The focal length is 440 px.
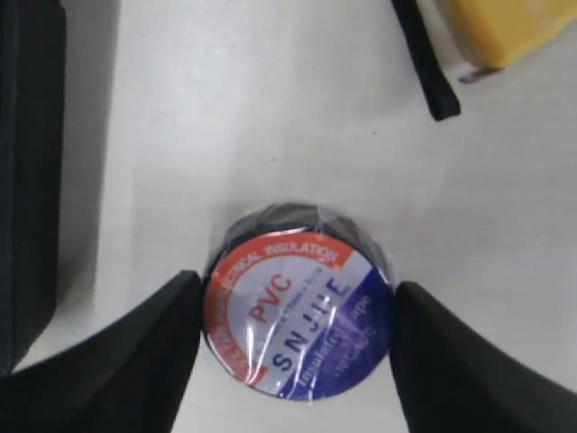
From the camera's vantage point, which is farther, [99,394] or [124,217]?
[124,217]

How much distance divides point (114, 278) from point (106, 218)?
2.0 centimetres

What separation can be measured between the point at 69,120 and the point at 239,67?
50mm

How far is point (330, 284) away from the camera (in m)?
0.12

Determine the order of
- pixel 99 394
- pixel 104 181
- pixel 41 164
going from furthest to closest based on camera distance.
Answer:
pixel 104 181 > pixel 41 164 > pixel 99 394

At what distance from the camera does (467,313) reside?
0.13 m

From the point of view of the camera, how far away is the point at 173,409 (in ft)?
0.25

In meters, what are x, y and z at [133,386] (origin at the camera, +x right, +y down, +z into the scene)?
(-0.022, 0.027, 0.063)

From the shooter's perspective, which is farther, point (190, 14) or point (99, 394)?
point (190, 14)

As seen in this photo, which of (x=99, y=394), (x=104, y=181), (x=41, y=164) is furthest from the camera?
(x=104, y=181)

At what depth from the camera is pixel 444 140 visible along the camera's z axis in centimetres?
11.7

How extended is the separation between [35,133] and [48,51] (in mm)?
19

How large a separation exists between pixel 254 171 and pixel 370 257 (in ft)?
0.13

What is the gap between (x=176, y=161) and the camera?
12.6 centimetres

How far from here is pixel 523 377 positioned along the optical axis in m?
0.07

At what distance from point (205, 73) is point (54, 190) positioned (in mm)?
50

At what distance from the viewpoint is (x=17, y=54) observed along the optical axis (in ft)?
0.30

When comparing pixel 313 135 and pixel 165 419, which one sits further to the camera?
pixel 313 135

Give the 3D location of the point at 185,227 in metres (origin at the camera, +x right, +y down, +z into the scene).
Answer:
(-0.030, 0.009, 0.132)

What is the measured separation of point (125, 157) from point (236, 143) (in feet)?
0.11

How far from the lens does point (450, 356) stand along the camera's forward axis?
80 mm

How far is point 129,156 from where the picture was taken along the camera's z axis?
127 mm

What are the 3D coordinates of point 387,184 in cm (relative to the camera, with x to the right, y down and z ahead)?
(2.7, -0.4, 12.2)
